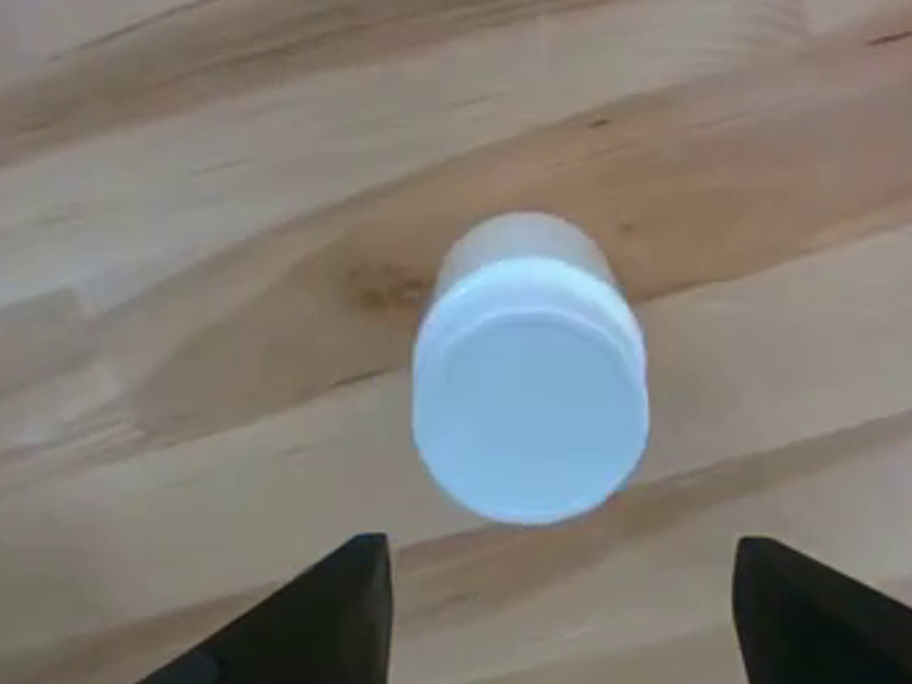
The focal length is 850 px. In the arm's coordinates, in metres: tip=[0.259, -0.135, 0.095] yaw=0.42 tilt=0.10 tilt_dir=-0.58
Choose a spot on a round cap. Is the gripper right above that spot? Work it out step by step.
Round cap: pixel (529, 392)
Going straight down, the gripper lands at: (546, 485)
Gap right in the image ≈ -0.003 m
Gap up in the image ≈ 0.016 m
Image right, in the arm's axes = (cos(yaw), sin(yaw)) = (cos(0.42), sin(0.42)) = (0.913, 0.408)
Image up, in the arm's axes = (-sin(yaw), cos(yaw)) = (-0.408, 0.913)
Move = gap right × image right + gap up × image up = -0.003 × (0.913, 0.408) + 0.016 × (-0.408, 0.913) = (-0.009, 0.013) m
New position = tip + move = (0.259, -0.135) + (-0.009, 0.013) = (0.250, -0.122) m
Length of the move = √((-0.009)² + 0.013²) = 0.016 m
Lined up (within 0.02 m)? 0.016 < 0.02, so yes
